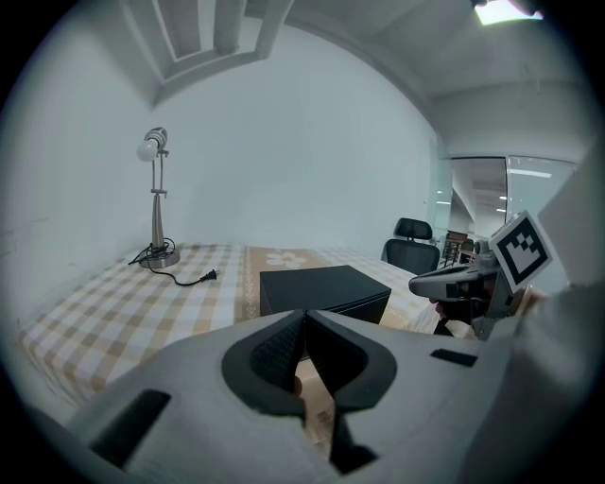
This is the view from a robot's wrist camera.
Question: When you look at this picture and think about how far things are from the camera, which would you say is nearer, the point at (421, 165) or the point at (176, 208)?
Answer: point at (176, 208)

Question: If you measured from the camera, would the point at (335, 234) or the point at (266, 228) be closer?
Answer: point at (266, 228)

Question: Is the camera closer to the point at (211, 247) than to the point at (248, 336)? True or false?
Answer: False

